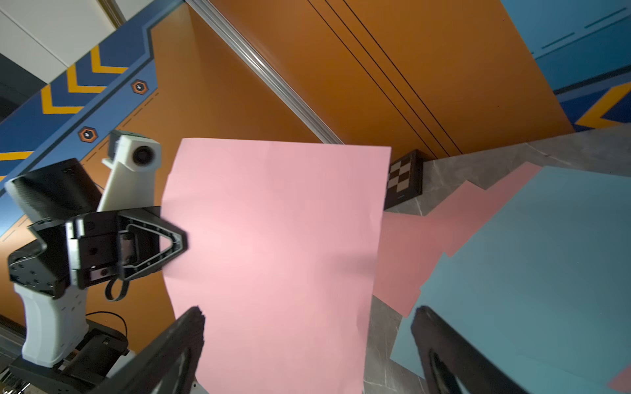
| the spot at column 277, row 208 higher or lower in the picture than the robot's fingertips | higher |
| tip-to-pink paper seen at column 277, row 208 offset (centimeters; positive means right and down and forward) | (-3, +0, +8) |
